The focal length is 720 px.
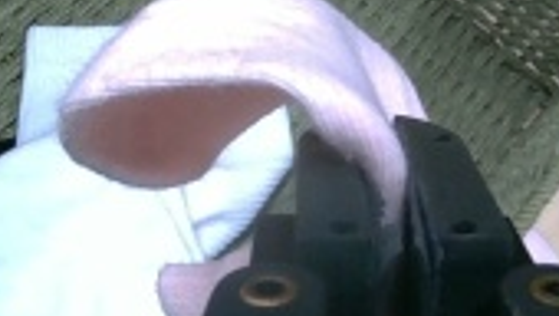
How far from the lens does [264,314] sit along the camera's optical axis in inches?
2.70

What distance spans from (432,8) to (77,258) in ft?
0.730

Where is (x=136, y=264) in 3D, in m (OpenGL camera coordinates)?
(-0.058, -0.043, -0.295)

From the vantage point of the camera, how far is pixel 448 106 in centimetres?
36.6

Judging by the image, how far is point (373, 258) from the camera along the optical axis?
80mm

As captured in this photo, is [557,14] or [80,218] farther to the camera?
[557,14]

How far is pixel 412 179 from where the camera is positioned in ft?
0.308

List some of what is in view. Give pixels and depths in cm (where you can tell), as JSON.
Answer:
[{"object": "pink fabric", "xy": [267, 74]}, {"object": "white sock", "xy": [77, 245], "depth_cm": 29.4}]

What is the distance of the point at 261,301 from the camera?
0.234 feet

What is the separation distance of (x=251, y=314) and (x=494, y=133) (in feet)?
1.051

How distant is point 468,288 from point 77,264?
0.238 m

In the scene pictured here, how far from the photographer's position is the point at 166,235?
299 mm

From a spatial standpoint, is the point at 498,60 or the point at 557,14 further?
the point at 498,60

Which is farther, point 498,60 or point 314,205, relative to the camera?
point 498,60

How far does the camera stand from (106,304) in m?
0.288

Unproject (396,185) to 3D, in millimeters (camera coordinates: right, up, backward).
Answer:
(16, -4, -98)

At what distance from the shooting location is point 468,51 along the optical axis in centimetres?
38.0
